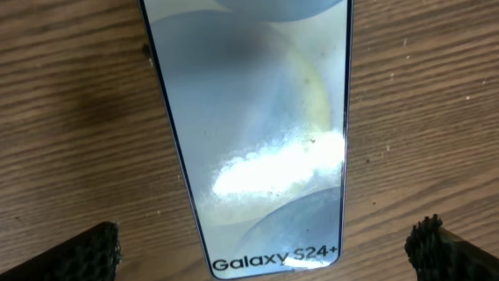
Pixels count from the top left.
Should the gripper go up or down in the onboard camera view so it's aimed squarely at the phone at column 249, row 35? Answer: Up
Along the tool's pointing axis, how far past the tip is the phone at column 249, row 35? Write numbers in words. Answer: Four centimetres
